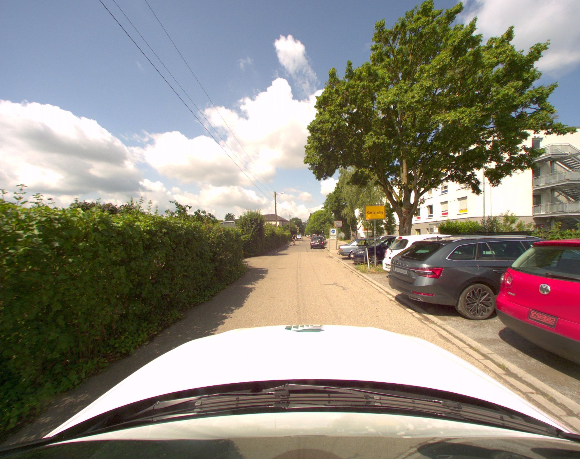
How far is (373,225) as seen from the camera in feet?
82.8

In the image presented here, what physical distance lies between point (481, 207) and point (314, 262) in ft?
69.0

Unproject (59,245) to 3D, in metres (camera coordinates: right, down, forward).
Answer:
(-2.42, 0.17, 2.60)

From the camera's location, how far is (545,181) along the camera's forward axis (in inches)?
912

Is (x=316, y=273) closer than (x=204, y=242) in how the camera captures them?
No

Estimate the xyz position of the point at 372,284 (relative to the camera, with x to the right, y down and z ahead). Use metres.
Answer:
(2.64, 1.73, 7.33)

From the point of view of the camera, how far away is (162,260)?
4.19 meters

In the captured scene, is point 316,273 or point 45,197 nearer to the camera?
point 45,197

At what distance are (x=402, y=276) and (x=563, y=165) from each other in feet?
106

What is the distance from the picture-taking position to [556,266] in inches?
113

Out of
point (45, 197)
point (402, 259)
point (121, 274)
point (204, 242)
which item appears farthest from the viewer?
point (204, 242)

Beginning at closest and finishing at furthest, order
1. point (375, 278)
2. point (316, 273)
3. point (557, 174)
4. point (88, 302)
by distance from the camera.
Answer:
1. point (88, 302)
2. point (375, 278)
3. point (316, 273)
4. point (557, 174)

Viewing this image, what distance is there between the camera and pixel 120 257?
3312 mm

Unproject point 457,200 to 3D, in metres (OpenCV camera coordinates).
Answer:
(19.43, -3.32, 26.48)

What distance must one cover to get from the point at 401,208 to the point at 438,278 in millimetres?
6729

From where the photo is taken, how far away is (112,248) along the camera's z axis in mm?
3198

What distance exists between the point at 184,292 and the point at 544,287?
571cm

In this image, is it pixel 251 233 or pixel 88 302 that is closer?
pixel 88 302

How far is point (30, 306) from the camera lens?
2328mm

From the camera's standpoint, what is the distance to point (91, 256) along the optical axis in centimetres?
283

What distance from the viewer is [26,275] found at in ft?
7.66

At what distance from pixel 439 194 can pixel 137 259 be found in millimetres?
34467

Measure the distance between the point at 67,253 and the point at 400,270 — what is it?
526cm
